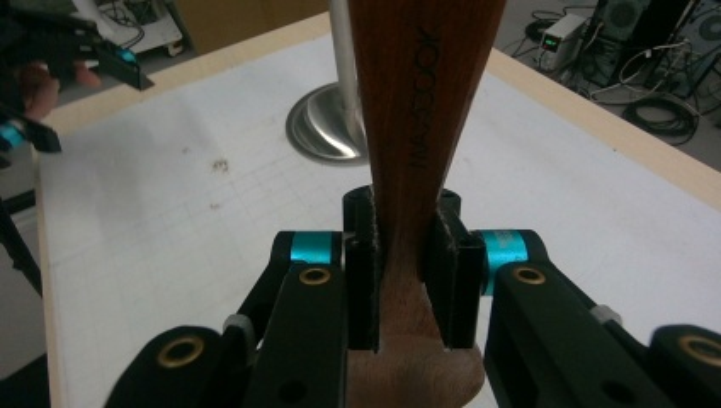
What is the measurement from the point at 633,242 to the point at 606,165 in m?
0.087

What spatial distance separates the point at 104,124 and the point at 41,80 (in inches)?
5.44

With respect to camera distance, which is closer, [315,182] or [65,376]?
[65,376]

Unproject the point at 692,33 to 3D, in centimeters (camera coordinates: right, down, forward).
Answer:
(111.6, -57.1, 123.5)

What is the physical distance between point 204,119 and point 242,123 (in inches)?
1.90

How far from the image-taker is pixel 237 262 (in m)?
0.311

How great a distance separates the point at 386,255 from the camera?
0.308ft

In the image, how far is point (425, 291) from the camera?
10.1 centimetres

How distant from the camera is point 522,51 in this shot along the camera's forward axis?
1666 millimetres

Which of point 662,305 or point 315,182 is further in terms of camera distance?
point 315,182

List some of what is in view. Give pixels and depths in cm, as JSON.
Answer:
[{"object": "wooden spoon", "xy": [417, 111], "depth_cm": 6.5}]

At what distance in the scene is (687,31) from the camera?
4.076 ft

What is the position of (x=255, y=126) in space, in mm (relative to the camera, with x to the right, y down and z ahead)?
(-120, -88, 424)

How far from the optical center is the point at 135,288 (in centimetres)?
30.2

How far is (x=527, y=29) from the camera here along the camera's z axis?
178.5 centimetres

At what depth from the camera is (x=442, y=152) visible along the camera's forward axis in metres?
0.073

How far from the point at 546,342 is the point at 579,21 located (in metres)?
1.827

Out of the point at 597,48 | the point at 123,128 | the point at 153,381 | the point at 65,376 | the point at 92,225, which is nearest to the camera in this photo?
the point at 153,381
